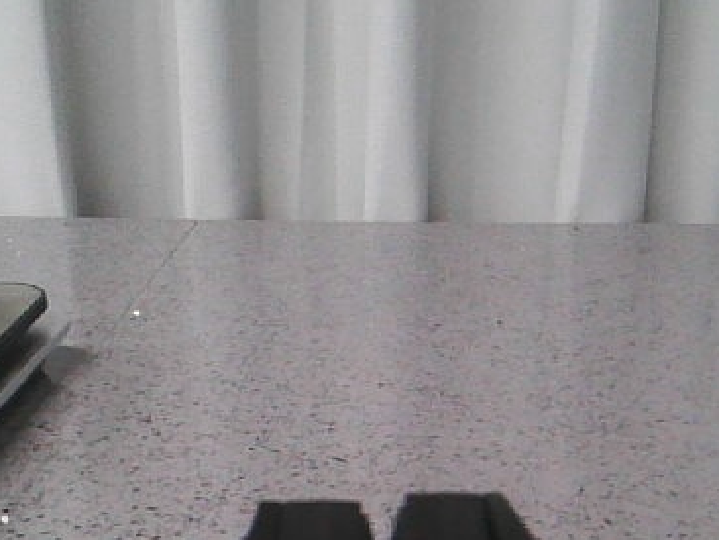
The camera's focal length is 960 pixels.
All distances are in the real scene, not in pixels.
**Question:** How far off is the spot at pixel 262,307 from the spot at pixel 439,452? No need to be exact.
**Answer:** 182 millimeters

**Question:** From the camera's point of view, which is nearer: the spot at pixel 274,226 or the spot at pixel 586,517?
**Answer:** the spot at pixel 586,517

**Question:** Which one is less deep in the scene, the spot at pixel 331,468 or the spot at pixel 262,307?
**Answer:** the spot at pixel 331,468

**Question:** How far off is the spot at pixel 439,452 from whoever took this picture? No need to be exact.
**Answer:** 383 millimeters

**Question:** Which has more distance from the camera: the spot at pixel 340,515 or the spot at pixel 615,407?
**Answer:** the spot at pixel 615,407

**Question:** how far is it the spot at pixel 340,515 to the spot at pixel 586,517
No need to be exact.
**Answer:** 261 millimeters

